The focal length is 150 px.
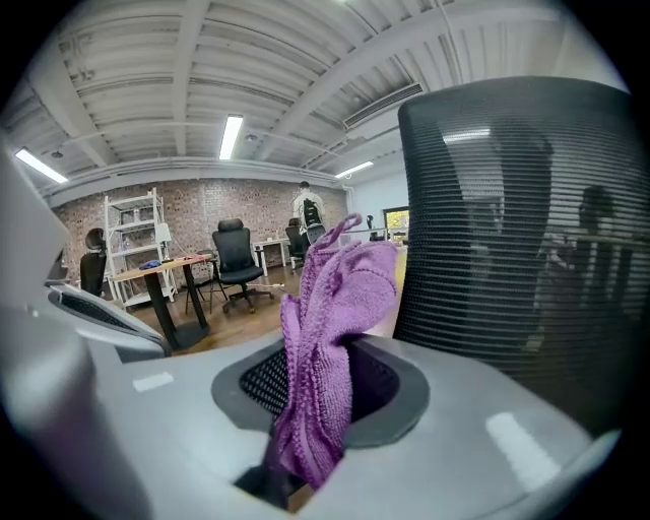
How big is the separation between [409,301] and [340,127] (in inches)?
144.87

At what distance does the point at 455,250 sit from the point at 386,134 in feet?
11.66

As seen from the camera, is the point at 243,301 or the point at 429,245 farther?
the point at 243,301

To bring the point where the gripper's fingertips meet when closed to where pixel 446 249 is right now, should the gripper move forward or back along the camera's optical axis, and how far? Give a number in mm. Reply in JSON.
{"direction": "back", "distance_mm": 26}

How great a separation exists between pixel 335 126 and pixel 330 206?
8.856 feet

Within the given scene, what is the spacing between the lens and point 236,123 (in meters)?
1.43

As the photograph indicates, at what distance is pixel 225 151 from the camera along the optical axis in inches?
78.53

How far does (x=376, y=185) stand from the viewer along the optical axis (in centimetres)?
457.3

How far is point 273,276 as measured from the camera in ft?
10.23

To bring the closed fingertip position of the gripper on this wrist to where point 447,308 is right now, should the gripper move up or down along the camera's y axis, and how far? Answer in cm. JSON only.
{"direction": "up", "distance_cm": 2.3}

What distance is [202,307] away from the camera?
5.872ft

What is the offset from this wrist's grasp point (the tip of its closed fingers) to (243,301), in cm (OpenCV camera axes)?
(-107.5, 57.3, 185.0)

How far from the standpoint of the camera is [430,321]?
7.7cm

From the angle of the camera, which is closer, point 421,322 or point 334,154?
point 421,322

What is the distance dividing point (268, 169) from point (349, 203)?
3.12 meters

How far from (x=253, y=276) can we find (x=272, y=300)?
44.8 centimetres

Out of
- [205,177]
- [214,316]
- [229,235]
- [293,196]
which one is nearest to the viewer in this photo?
[214,316]

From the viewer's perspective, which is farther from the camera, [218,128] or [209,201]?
[209,201]

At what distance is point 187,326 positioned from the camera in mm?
1287

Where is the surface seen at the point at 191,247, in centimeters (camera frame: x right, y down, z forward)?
(-267.1, -18.2, 261.0)

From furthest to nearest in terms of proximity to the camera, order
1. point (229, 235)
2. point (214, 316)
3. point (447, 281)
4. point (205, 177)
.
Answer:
point (205, 177) > point (229, 235) > point (214, 316) > point (447, 281)

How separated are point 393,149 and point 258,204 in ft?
12.95

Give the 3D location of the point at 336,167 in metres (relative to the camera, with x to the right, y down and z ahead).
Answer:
(0.485, -2.789, 4.397)

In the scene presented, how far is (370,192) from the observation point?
15.720ft

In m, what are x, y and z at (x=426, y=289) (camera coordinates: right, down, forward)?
(0.066, 0.021, 0.084)

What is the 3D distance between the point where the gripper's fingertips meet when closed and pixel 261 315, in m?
1.69

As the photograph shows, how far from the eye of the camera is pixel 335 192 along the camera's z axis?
5.23 m
